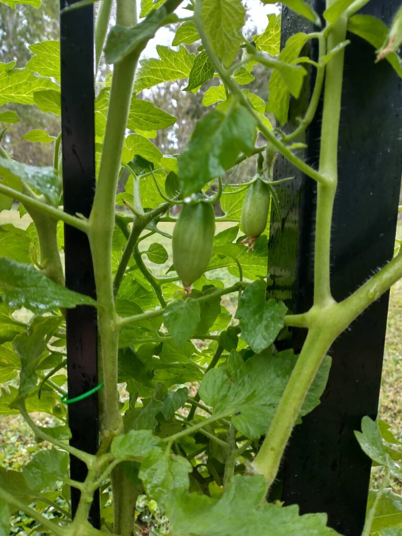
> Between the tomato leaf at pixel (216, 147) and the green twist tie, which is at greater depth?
green twist tie
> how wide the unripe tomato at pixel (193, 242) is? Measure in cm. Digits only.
2.3
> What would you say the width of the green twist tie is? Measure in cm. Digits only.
0.3
